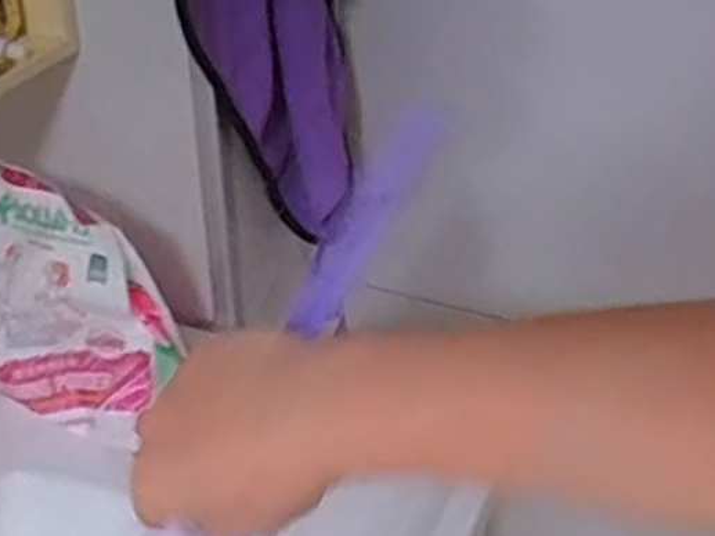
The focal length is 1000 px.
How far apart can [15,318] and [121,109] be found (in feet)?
0.561

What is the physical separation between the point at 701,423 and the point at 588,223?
0.713 meters

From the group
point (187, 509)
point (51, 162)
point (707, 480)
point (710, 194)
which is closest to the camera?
point (707, 480)

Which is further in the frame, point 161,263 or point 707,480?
point 161,263

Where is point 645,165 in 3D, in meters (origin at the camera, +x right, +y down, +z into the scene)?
(0.273, -0.098, 0.947)

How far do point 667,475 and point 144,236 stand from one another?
0.567m

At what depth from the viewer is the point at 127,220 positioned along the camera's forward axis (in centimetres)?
80.3

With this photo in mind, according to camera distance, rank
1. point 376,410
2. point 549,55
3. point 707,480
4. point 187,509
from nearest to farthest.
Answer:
point 707,480, point 376,410, point 187,509, point 549,55

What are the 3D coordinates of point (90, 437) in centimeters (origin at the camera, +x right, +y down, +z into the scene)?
(-20.3, 12.9, 76.2)

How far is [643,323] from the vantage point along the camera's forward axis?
32.8 centimetres

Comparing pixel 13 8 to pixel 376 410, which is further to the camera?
pixel 13 8

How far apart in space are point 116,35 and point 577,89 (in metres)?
0.410

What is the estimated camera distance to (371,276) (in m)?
1.026

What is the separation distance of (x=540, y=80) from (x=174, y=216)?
0.348m

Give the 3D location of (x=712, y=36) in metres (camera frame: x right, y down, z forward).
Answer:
(0.290, -0.189, 0.814)

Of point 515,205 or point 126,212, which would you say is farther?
point 515,205

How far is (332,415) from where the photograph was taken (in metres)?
0.364

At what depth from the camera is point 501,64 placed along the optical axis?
0.883m

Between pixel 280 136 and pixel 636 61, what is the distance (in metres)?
0.318

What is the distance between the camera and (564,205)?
39.09 inches

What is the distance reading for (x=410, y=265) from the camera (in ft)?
3.365

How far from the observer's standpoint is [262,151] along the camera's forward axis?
0.766 m

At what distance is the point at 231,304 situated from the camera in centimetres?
81.8
